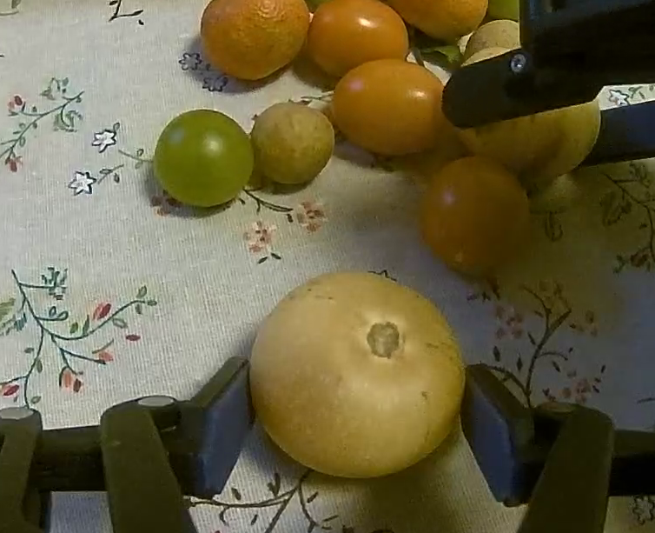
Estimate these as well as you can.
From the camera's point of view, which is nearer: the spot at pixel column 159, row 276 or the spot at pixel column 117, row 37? spot at pixel column 159, row 276
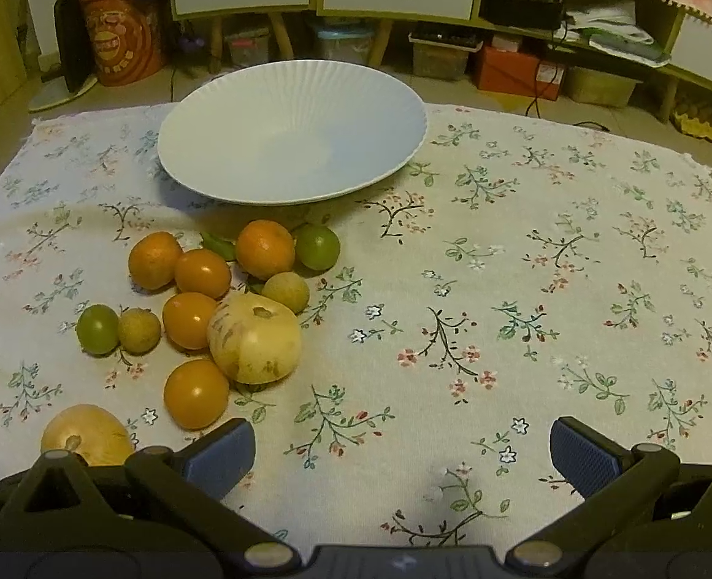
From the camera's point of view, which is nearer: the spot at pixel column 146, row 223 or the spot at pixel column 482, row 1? spot at pixel column 146, row 223
